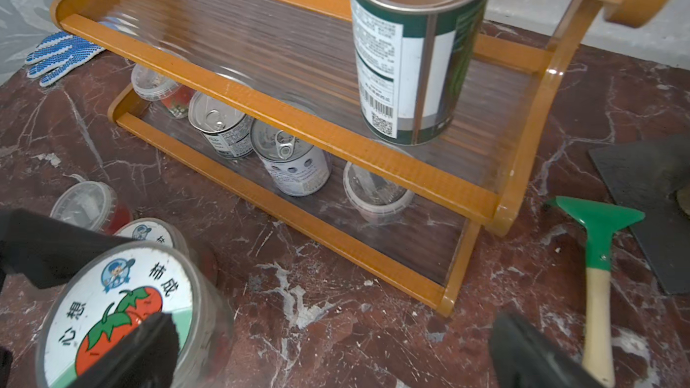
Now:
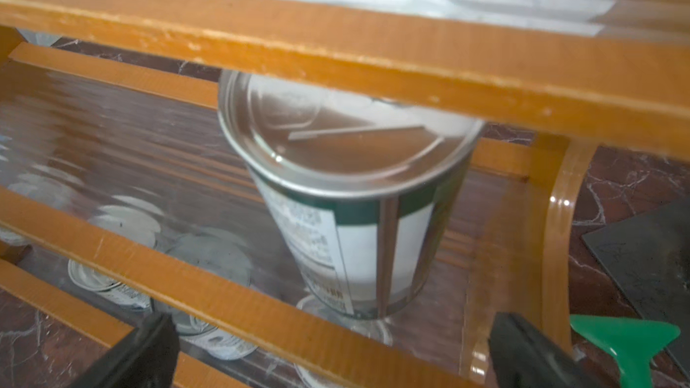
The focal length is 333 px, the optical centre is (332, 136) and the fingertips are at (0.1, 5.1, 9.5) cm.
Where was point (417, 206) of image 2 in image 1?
[447, 29]
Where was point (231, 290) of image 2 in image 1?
[315, 120]
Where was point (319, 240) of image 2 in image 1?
[390, 51]
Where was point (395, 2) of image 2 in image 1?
out of view
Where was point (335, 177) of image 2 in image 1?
[404, 5]
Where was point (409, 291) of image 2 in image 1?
[435, 120]
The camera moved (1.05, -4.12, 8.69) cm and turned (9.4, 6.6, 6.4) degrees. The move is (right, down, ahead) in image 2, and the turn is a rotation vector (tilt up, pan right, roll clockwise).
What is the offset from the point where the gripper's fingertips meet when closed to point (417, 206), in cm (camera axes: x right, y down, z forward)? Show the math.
In image 1: (447, 29)
Lens distortion: small, but non-square pixels can throw off triangulation
Depth by eye ≈ 8.1 cm
Right of the camera = (x - centre x) · depth / focal length = (417 - 332) · 8.1 / 333 = 2.1 cm
Down from the camera = (y - centre y) · depth / focal length = (206 - 136) · 8.1 / 333 = 1.7 cm
From the fingertips = (right, down, depth) - fingertips = (2.1, 1.7, 8.1) - (0.1, 5.1, 9.5) = (2.0, -3.4, -1.4) cm
Between the fingers? no
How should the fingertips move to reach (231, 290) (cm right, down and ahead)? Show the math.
In image 1: (315, 120)
Lens distortion: small, but non-square pixels can throw off triangulation
Depth by eye ≈ 17.5 cm
Right of the camera ≈ -5.3 cm
Down from the camera ≈ 7.6 cm
From the fingertips = (right, down, depth) - fingertips = (-5.3, 7.6, 17.5) - (0.1, 5.1, 9.5) = (-5.4, 2.5, 8.0) cm
Between the fingers? no
